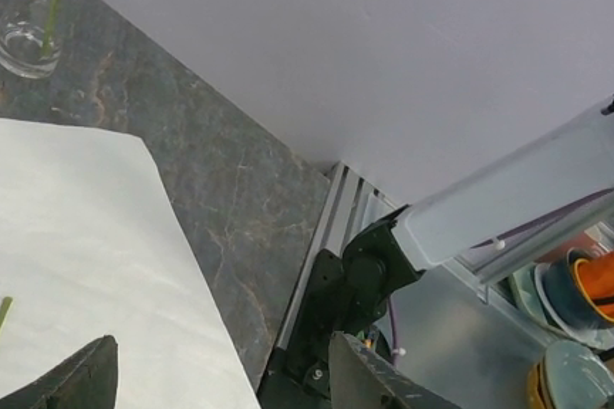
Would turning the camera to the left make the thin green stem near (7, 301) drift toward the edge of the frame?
no
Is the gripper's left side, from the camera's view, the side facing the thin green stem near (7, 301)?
yes
